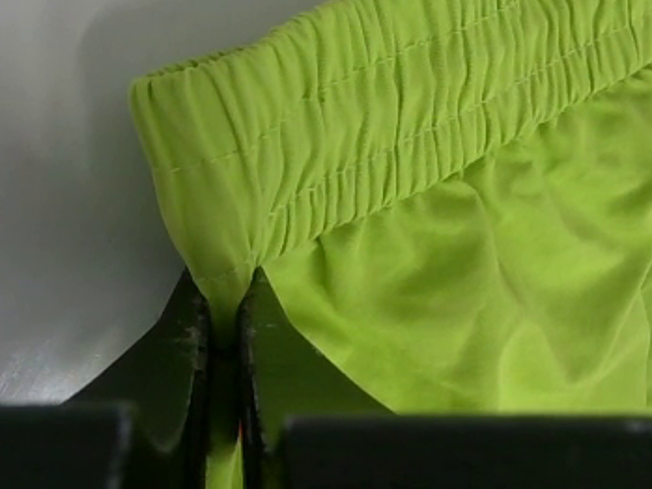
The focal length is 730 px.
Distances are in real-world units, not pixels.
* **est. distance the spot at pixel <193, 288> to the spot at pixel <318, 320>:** 3.8 centimetres
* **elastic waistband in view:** true
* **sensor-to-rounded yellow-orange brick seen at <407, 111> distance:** can't see any rounded yellow-orange brick
